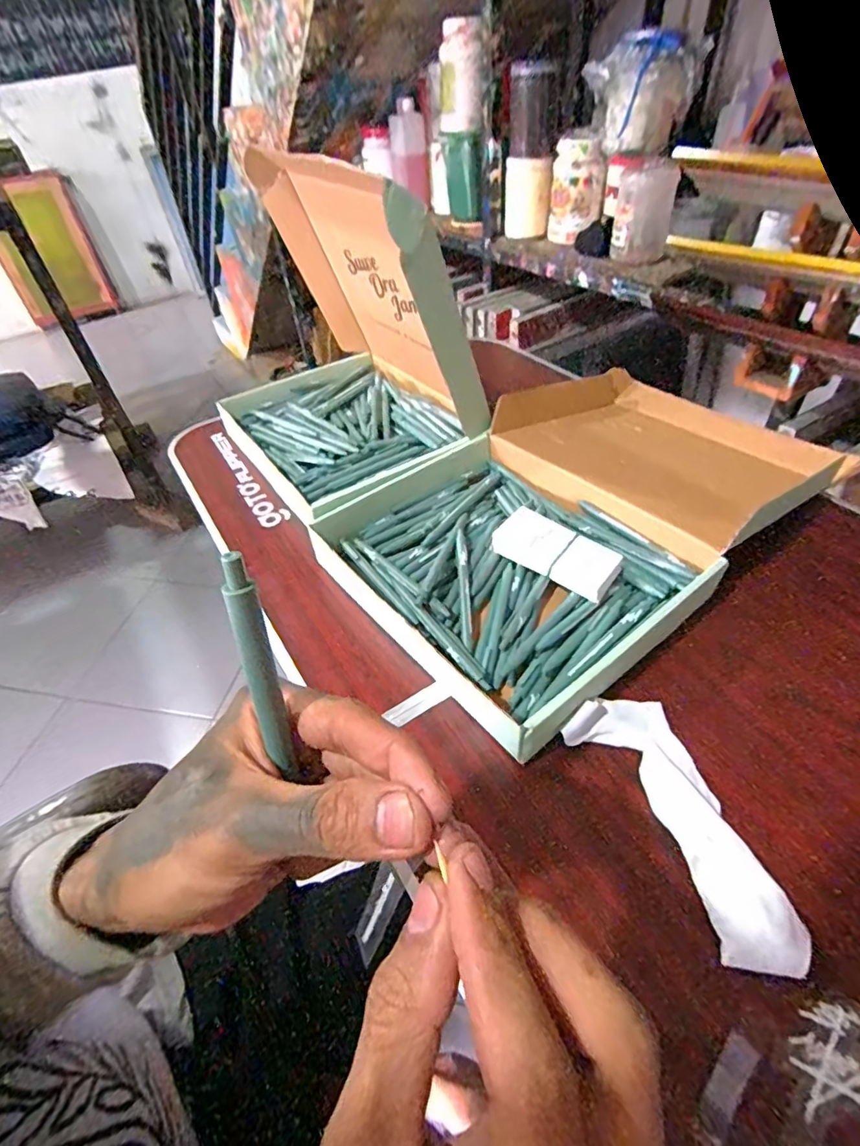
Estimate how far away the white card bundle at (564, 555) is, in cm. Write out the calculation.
Edge pixels: (500, 524), (614, 582)
True size ≈ 12.3 cm
Size in the image = √((614 - 500)² + (582 - 524)²) = 128 px
Focal length ≈ 520 px
Distance = focal length · true size / size in the image = 520 · 12.3 / 128 = 50.0 cm
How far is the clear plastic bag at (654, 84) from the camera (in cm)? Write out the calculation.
Edge pixels: (646, 28), (646, 157)
True size ≈ 20.9 cm
Size in the image = 157 - 28 = 129 px
Distance = focal length · true size / size in the image = 520 · 20.9 / 129 = 84.2 cm
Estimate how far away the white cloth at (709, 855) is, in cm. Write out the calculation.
Edge pixels: (598, 698), (800, 980)
True size ≈ 23.6 cm
Size in the image = √((800 - 598)² + (980 - 698)²) = 347 px
Distance = focal length · true size / size in the image = 520 · 23.6 / 347 = 35.4 cm
